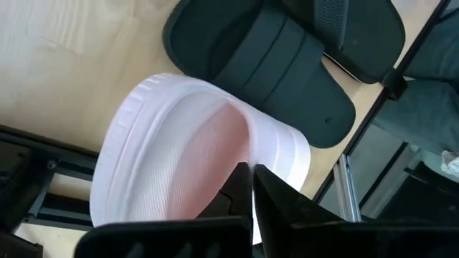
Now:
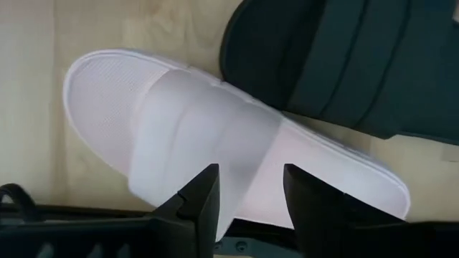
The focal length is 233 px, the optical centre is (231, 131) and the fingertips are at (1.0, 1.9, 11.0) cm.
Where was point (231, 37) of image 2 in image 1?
[176, 23]
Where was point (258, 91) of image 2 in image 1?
[193, 66]
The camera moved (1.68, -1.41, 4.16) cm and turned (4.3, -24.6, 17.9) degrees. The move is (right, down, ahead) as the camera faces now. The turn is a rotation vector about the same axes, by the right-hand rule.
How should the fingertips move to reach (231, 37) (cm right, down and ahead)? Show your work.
Match in image 1: (176, 23)
Lens distortion: small
With the camera's turn undone = (176, 23) rotated by (-4.3, 24.6, -17.9) degrees = (250, 52)
Parallax in x = 250 - 231 = 19 px
Pixels from centre = 250 - 231 = 19 px
Depth = (focal length * move right - pixels from centre * move ahead) / parallax = (233 * 1.68 - 19 * 4.16) / 19 = (391.44 - 79.04) / 19 = 312.4 / 19 = 16.4 cm
Right of the camera = (x - centre x) * depth / focal length = (231 - 231) * 16.4 / 233 = 0.0 cm
Down from the camera = (y - centre y) * depth / focal length = (37 - 131) * 16.4 / 233 = -6.6 cm
Offset = (right, down, depth) - fingertips = (0.0, -6.6, 16.4) - (1.0, 1.9, 11.0) = (-1.0, -8.5, 5.4) cm
Would closing now pinch that exact spot? no
